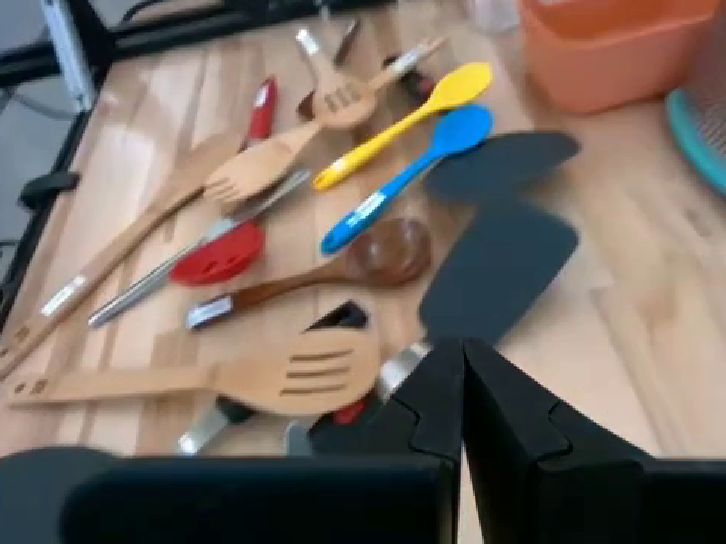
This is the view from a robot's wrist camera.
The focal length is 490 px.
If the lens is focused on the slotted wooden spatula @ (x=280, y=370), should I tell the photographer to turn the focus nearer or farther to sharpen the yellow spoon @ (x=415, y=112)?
farther
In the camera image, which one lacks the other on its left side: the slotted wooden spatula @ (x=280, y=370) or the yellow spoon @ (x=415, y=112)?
the slotted wooden spatula
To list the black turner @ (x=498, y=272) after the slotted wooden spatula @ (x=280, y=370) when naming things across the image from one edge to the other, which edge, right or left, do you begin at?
left
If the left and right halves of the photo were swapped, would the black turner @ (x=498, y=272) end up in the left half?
yes
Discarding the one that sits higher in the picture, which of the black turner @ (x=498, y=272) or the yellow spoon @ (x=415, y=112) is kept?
the black turner
